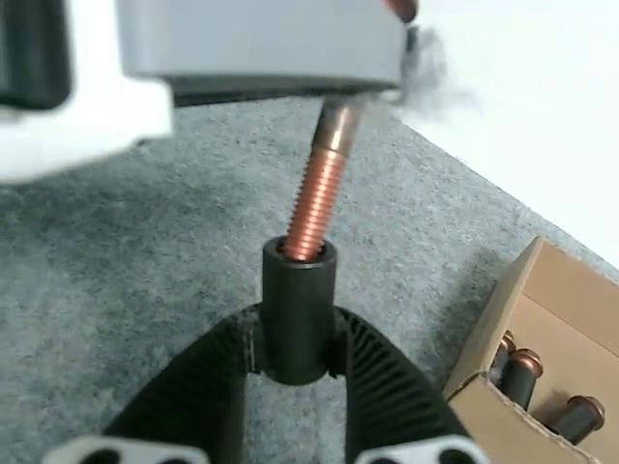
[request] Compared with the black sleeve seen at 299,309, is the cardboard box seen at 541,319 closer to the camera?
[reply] no
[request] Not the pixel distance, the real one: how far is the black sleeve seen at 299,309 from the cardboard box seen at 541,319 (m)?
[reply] 0.272 metres
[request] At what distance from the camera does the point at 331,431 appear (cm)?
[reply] 20.6 centimetres
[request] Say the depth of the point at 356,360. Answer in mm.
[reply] 104 millimetres
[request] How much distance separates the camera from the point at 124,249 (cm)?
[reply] 24.3 centimetres
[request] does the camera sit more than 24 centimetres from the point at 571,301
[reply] yes
